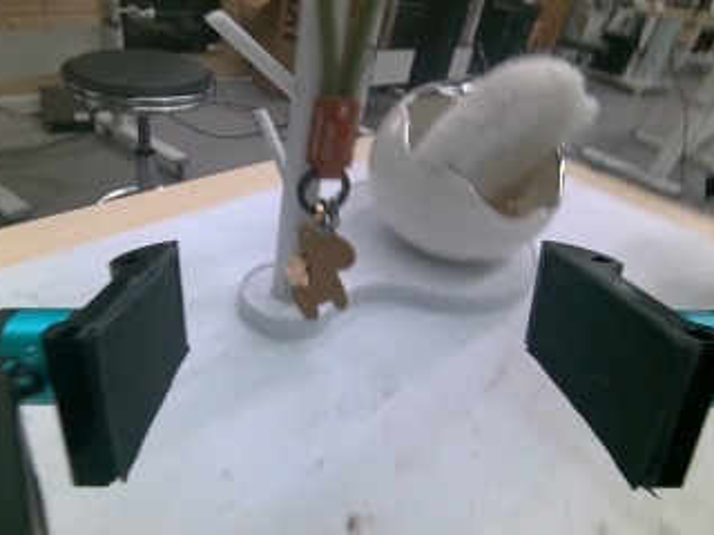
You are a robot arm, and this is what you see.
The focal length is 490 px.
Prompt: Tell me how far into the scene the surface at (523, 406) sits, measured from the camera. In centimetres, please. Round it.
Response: Roughly 28 cm

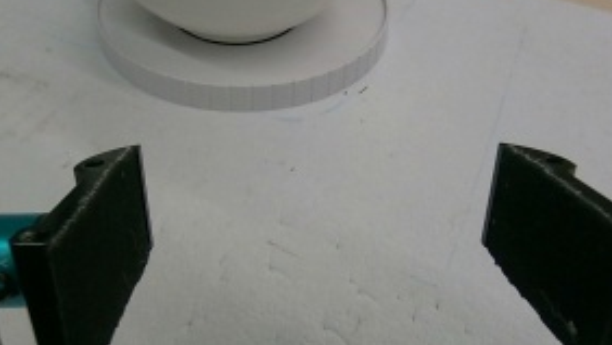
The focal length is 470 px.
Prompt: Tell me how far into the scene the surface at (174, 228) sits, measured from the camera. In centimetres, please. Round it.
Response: Roughly 18 cm

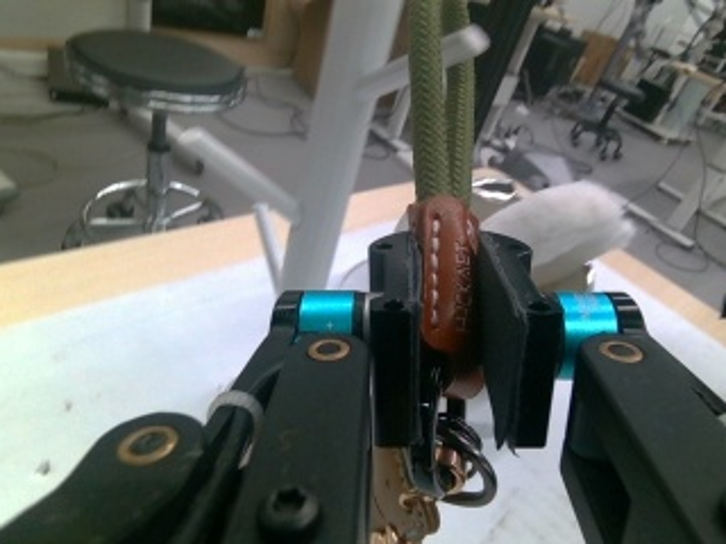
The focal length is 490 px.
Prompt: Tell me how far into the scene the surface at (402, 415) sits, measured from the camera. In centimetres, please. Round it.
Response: Roughly 8 cm

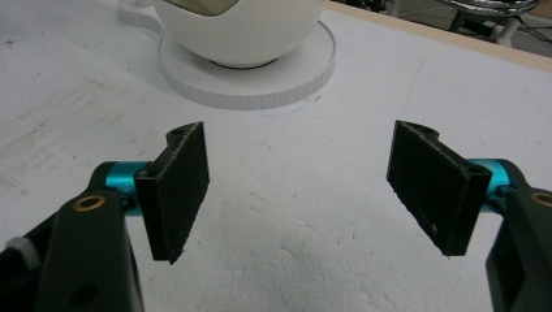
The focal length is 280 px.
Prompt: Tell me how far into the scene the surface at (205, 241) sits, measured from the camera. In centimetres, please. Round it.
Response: Roughly 15 cm

